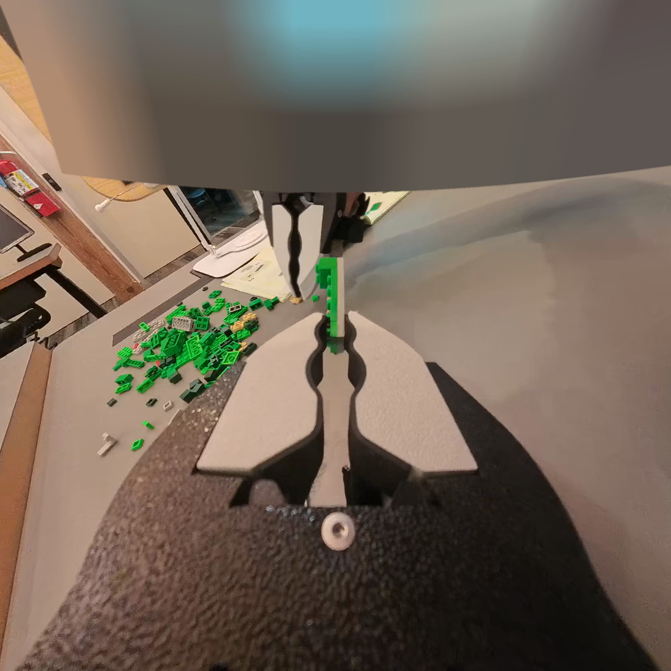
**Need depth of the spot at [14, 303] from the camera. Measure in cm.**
124 cm.

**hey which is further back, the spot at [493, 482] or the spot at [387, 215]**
It would be the spot at [387, 215].

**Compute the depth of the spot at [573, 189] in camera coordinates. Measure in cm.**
It's about 30 cm away.

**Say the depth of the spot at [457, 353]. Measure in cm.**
Close to 20 cm.

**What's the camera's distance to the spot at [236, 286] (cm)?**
The spot at [236, 286] sits about 44 cm away.

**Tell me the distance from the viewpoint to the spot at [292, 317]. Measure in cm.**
About 31 cm from the camera.

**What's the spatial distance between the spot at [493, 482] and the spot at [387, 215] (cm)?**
The distance is about 43 cm.

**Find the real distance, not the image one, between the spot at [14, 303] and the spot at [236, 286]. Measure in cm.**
Around 149 cm.

